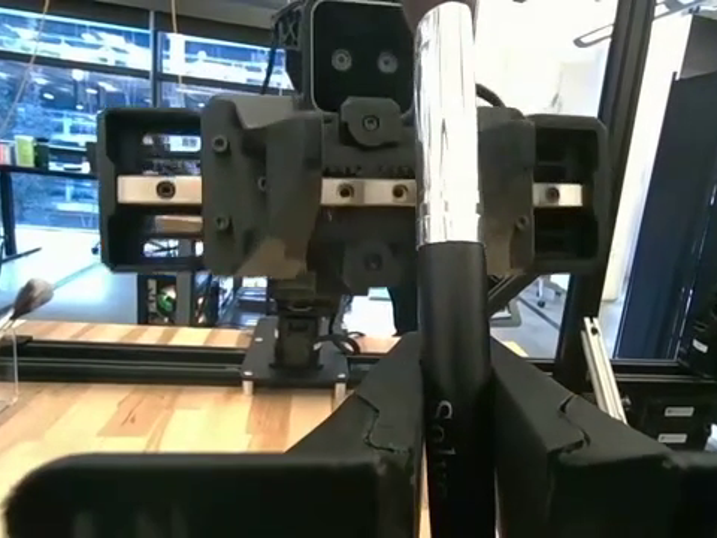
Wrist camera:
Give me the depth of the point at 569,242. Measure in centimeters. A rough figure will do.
20 cm
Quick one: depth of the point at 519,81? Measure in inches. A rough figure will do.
155 in
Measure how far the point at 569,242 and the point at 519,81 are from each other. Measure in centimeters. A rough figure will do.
425 cm
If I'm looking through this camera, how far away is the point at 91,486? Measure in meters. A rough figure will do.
0.04 m
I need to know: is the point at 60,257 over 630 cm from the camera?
no
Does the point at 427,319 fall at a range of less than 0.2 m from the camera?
yes
